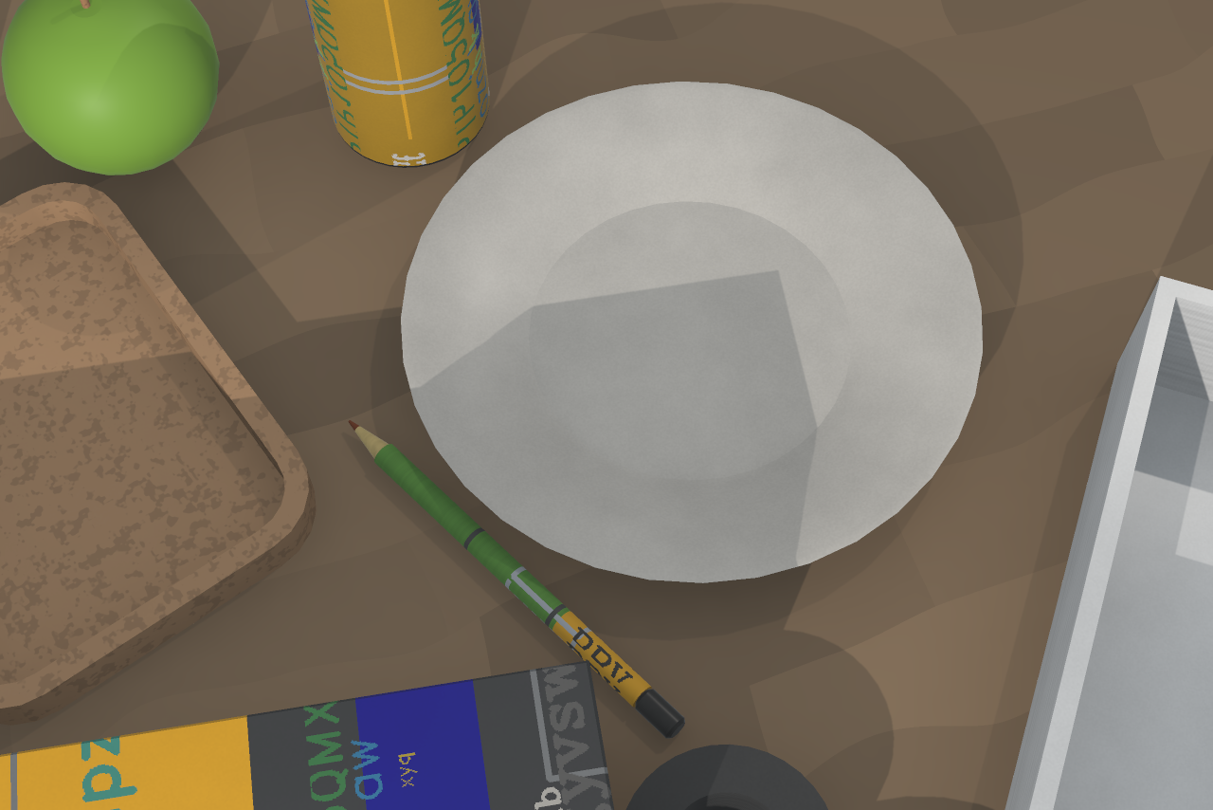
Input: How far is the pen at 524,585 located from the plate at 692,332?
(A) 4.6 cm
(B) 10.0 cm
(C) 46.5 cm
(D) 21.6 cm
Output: B
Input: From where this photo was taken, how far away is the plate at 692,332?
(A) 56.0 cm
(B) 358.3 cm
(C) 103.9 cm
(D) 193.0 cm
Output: A
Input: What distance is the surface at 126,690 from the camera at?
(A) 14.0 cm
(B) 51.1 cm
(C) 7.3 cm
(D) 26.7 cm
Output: B
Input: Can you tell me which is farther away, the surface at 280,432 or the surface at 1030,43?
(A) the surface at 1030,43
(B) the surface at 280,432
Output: A
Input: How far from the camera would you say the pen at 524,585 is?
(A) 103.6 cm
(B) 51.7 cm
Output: B
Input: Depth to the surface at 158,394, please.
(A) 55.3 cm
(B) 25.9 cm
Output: A
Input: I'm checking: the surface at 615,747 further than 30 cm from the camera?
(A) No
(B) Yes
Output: B
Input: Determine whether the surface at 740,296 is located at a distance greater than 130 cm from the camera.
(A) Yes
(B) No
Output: B
